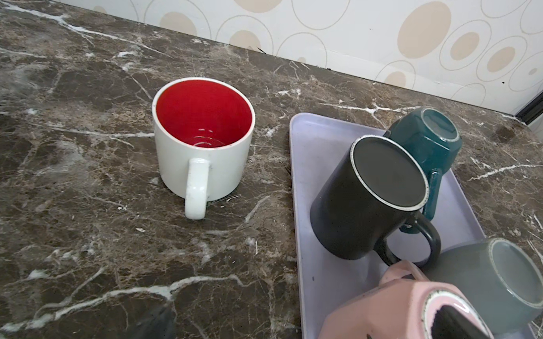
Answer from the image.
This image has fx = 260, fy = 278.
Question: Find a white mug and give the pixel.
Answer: (201,149)

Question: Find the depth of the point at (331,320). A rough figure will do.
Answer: Approximately 202 mm

